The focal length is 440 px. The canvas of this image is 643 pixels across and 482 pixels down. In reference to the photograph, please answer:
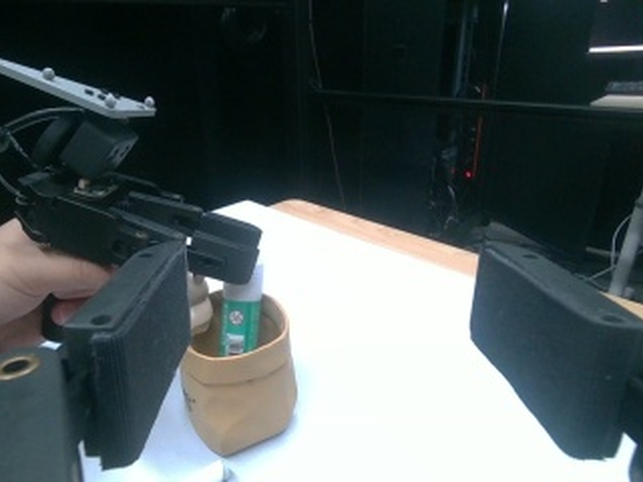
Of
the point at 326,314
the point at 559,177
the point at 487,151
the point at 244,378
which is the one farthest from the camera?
the point at 487,151

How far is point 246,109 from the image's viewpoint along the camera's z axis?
1417mm

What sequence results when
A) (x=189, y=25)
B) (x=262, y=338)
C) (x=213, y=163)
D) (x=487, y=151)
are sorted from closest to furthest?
(x=262, y=338) < (x=189, y=25) < (x=213, y=163) < (x=487, y=151)

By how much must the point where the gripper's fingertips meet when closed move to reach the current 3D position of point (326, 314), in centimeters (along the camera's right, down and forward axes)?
(0.5, 6.2, 29.9)

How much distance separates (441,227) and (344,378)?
1.819 meters

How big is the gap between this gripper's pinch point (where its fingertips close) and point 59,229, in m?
0.173

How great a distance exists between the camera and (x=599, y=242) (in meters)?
1.728

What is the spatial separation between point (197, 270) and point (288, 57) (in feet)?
4.422

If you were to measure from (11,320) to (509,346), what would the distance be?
0.264m

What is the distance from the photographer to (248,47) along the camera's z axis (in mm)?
1365

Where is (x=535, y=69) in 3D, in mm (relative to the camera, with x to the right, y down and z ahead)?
(871, -705, 1861)

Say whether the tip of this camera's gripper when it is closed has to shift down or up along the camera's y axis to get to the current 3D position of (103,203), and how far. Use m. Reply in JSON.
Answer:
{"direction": "up", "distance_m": 0.027}

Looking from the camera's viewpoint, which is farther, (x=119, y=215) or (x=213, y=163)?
(x=213, y=163)

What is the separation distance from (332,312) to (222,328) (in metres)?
0.155

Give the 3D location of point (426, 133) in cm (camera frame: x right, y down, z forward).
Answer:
(37.3, -38.5, 159.9)

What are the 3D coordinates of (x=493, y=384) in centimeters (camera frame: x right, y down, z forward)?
(12.5, 10.5, 33.0)

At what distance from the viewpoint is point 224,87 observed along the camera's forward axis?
1337mm

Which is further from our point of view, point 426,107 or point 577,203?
point 577,203

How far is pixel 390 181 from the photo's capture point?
1605mm

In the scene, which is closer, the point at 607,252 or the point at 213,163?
the point at 213,163

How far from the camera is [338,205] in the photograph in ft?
5.493

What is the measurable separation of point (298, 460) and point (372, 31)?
4.480 ft

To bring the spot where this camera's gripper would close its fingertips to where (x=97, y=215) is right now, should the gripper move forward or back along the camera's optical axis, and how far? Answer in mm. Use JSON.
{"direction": "forward", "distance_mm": 103}

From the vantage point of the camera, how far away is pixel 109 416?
0.063 m

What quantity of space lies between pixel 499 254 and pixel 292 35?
4.841 ft

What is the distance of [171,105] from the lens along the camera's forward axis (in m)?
1.223

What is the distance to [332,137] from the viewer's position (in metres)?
1.584
